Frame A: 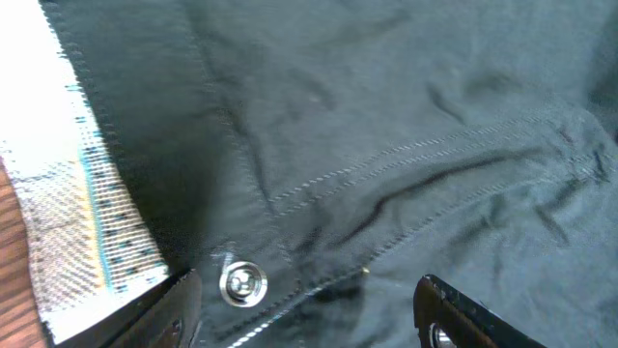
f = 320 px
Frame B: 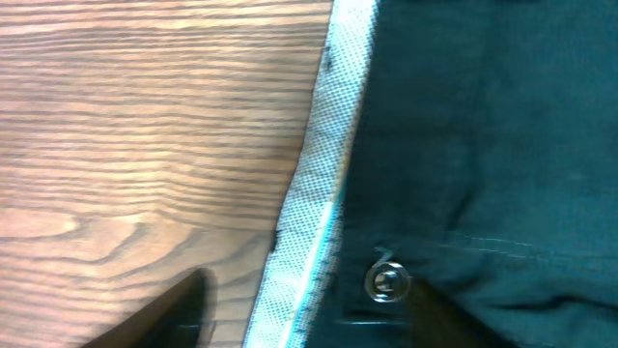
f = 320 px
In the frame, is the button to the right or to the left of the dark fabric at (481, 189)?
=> left
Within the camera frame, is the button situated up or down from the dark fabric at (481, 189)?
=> down
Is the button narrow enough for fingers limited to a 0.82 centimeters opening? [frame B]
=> no
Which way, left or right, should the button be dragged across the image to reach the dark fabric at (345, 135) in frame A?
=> right
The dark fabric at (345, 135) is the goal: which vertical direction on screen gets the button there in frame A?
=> up
